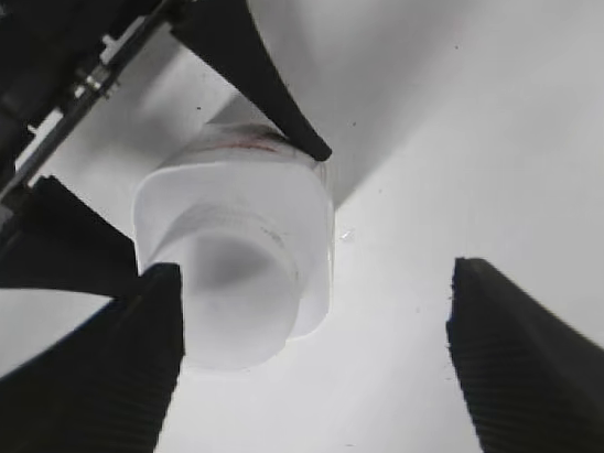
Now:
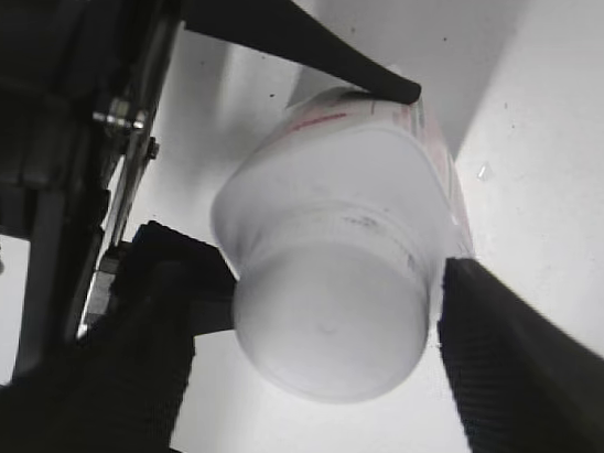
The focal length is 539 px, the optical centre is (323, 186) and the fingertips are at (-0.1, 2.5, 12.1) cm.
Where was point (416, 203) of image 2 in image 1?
[310, 234]
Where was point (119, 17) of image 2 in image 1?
out of view
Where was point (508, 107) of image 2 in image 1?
[381, 192]
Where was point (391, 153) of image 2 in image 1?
[306, 190]
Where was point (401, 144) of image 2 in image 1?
[314, 189]
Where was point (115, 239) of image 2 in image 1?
[25, 180]
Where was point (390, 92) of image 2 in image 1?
[309, 146]
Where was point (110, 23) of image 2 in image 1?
[118, 1]
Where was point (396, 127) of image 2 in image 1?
[313, 175]
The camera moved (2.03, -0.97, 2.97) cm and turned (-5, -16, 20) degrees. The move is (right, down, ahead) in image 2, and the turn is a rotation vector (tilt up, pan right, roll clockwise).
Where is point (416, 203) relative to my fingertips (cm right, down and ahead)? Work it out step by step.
In image 1: (310, 234)
Lens distortion: small
With the camera's turn undone = (310, 234) rotated by (5, 16, -20) degrees = (470, 163)
Disparity in x = 470 - 416 = 54 px
Pixels from centre = 470 - 323 = 147 px
Depth = (focal length · move right - pixels from centre · move ahead) / disparity = (539 · 2.03 - 147 · 2.97) / 54 = (1094.17 - 436.59) / 54 = 657.58 / 54 = 12.2 cm
Right of the camera = (x - centre x) · depth / focal length = (416 - 323) · 12.2 / 539 = 2.1 cm
Down from the camera = (y - centre y) · depth / focal length = (203 - 186) · 12.2 / 539 = 0.4 cm
From the fingertips = (right, down, depth) - fingertips = (2.1, 0.4, 12.2) - (-0.1, 2.5, 12.1) = (2.2, -2.1, 0.1) cm
If I closed now, would that point be between the fingertips? no
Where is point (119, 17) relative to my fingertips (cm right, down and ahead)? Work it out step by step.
In image 1: out of view, so can't triangulate
Depth ≈ 13.2 cm
Right of the camera = (x - centre x) · depth / focal length = (119 - 323) · 13.2 / 539 = -5.0 cm
Down from the camera = (y - centre y) · depth / focal length = (17 - 186) · 13.2 / 539 = -4.1 cm
From the fingertips = (right, down, depth) - fingertips = (-5.0, -4.1, 13.2) - (-0.1, 2.5, 12.1) = (-4.9, -6.6, 1.1) cm
If I closed now, would that point be between the fingertips? no
